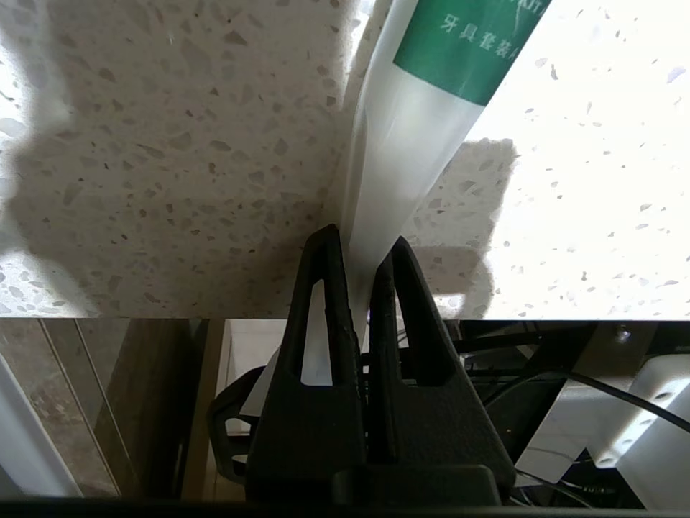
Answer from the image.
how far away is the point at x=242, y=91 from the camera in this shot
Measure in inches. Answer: Roughly 4.1in.
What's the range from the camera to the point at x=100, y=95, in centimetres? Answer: Roughly 10.1cm.
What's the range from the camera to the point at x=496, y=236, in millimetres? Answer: Roughly 139mm.
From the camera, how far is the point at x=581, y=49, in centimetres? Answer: Roughly 10.7cm.
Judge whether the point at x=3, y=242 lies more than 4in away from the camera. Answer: Yes.
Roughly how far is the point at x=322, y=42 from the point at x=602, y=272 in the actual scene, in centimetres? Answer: Roughly 11.3cm.
